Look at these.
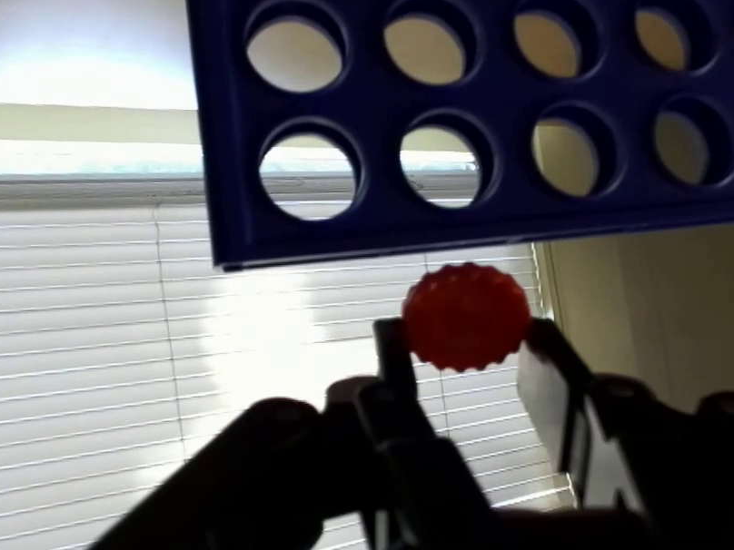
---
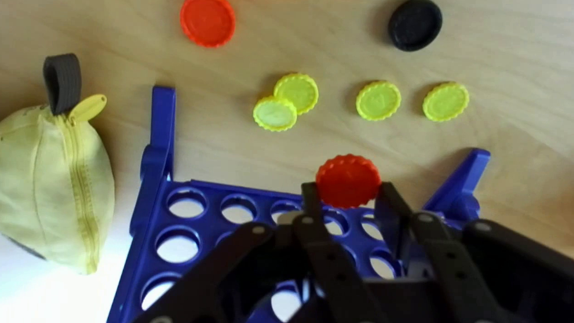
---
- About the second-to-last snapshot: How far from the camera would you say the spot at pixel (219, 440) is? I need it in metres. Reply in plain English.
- The distance between the lens and the spot at pixel (219, 440) is 0.111 m.
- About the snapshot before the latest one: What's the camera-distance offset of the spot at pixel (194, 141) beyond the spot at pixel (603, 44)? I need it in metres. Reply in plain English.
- The depth of the spot at pixel (194, 141) exceeds that of the spot at pixel (603, 44) by 0.581 m.
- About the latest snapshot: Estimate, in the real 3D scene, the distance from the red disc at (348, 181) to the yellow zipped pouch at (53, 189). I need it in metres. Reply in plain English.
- The estimated distance from the yellow zipped pouch at (53, 189) to the red disc at (348, 181) is 0.220 m.
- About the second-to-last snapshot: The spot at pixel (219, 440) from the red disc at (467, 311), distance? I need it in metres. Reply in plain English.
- A straight line from the spot at pixel (219, 440) to the red disc at (467, 311) would be 0.070 m long.
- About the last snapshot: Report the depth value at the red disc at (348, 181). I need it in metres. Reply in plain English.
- The red disc at (348, 181) appears at a camera distance of 0.166 m.
